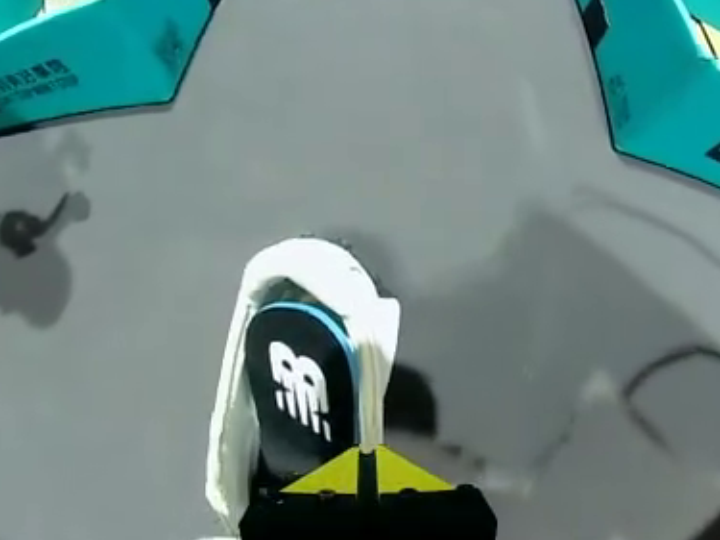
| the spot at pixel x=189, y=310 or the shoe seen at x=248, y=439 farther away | the spot at pixel x=189, y=310 |
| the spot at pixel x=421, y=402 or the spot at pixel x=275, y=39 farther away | the spot at pixel x=275, y=39 |
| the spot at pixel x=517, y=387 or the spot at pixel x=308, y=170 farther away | the spot at pixel x=308, y=170 |
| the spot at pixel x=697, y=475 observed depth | 23.0 cm |
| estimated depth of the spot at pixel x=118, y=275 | 28.8 cm |
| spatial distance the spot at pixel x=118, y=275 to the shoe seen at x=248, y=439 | 18.5 cm |
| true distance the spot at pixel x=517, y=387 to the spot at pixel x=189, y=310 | 24.1 cm |
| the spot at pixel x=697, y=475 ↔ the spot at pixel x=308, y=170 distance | 42.6 cm |
